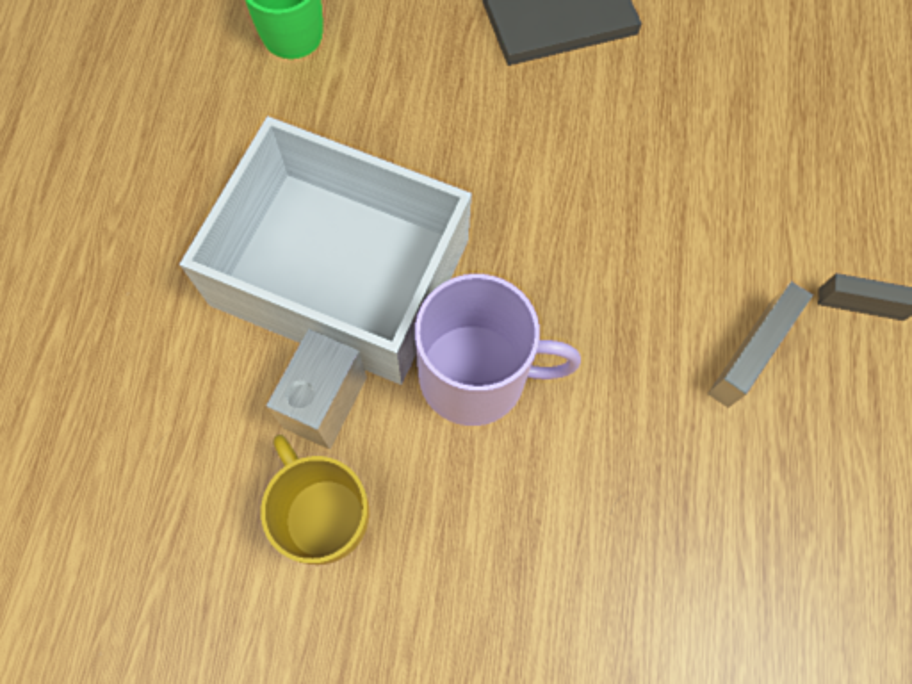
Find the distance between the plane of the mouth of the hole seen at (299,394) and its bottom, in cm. 1.1 centimeters
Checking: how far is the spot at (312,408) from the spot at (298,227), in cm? 19.4 centimeters
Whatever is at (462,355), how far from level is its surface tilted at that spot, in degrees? 0°
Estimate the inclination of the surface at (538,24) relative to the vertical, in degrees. 90°
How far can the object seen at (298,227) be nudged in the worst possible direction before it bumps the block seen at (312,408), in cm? 0.5 centimeters
